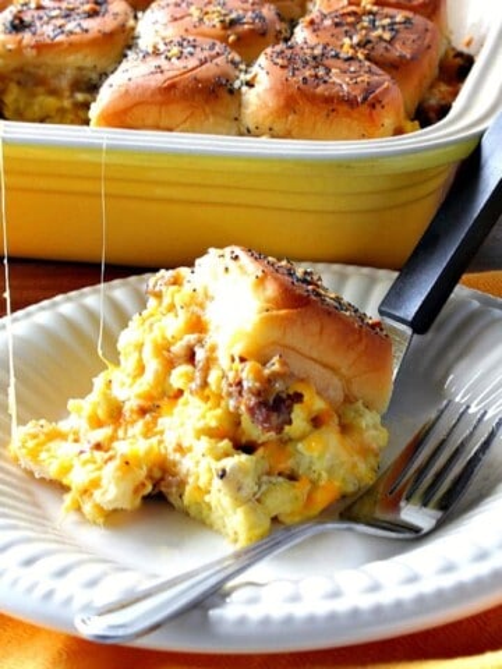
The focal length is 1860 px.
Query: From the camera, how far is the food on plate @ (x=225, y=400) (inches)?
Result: 20.9 in
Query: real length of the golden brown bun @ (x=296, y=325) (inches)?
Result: 2.7 in
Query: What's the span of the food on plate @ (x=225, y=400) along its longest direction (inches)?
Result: 4.4 in
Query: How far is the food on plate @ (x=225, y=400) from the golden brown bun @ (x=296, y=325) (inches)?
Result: 1.2 in
